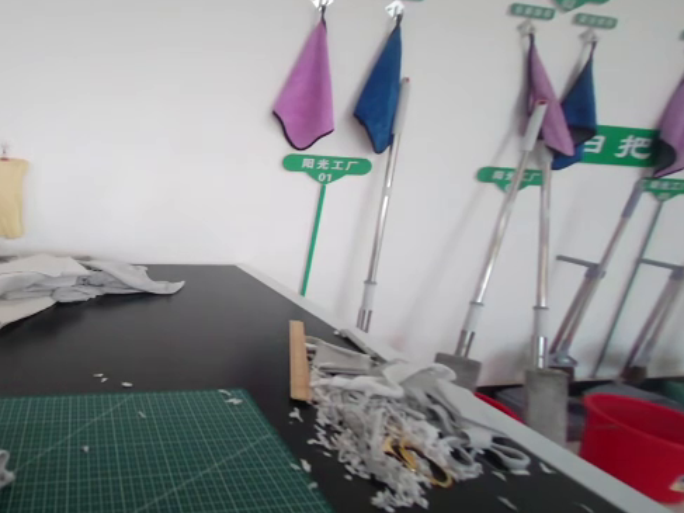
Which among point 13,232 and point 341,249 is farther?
point 341,249

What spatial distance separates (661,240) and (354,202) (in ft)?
6.625

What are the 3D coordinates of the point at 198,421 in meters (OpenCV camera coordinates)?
(-0.170, 0.277, 0.543)

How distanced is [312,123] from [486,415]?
108.2 centimetres

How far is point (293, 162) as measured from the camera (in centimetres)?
145.1

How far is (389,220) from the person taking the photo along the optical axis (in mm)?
1733

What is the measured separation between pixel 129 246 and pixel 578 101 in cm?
173.0

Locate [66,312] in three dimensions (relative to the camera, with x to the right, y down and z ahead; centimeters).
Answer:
(-60.4, 18.8, 87.6)

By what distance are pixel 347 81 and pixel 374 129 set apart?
0.214 m

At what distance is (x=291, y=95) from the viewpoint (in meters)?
1.335

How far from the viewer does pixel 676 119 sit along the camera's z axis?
2.325 metres

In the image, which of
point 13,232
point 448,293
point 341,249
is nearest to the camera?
point 13,232

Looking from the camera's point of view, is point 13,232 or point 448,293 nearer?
point 13,232

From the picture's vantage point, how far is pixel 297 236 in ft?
5.234

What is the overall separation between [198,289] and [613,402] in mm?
1681

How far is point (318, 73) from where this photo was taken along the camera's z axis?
133.9 cm

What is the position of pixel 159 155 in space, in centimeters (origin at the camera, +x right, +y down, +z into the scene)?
(-49.6, -38.9, 116.6)

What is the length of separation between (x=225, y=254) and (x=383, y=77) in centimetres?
89.3

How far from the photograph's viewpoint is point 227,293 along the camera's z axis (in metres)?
1.177

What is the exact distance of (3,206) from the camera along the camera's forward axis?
0.988 meters

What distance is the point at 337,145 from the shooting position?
1.497 meters

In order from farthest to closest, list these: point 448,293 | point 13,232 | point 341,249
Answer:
1. point 448,293
2. point 341,249
3. point 13,232
